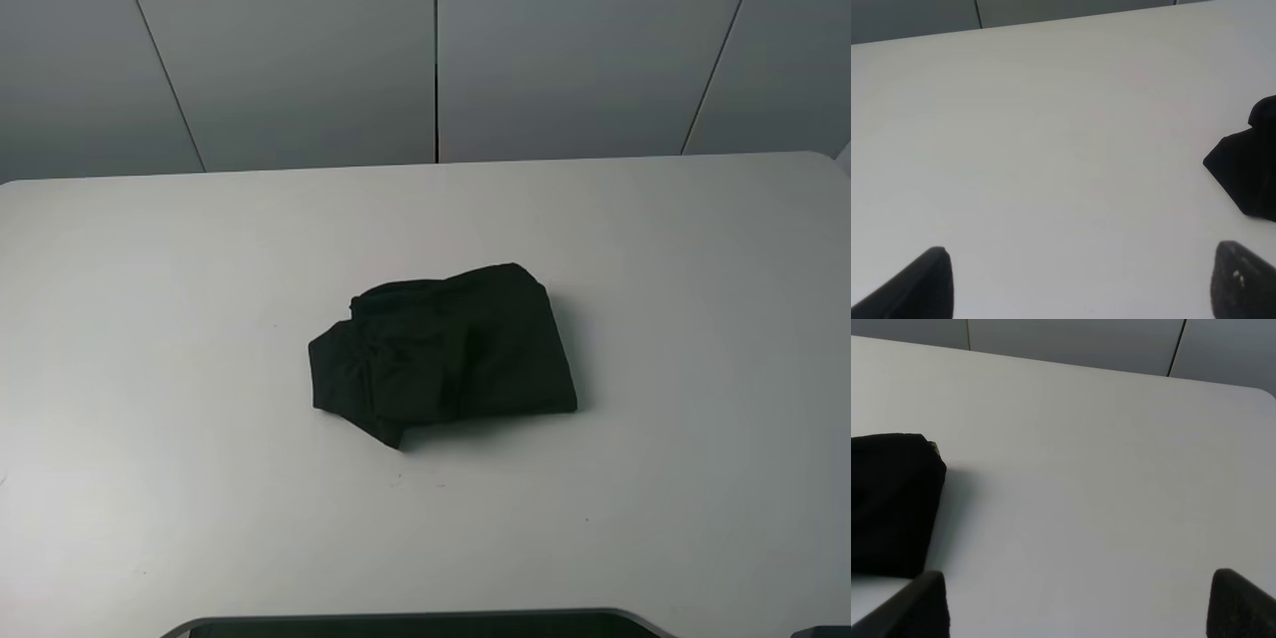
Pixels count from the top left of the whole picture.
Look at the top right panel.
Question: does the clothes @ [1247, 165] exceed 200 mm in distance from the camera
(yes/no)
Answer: Yes.

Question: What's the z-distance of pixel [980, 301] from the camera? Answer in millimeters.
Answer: 371 mm.

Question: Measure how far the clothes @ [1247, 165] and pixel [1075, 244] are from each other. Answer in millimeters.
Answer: 195 mm.

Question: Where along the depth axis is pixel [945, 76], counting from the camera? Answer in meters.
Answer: 0.578 m.

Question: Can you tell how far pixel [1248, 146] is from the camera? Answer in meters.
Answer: 0.430 m.

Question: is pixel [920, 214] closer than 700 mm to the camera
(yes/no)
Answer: Yes.

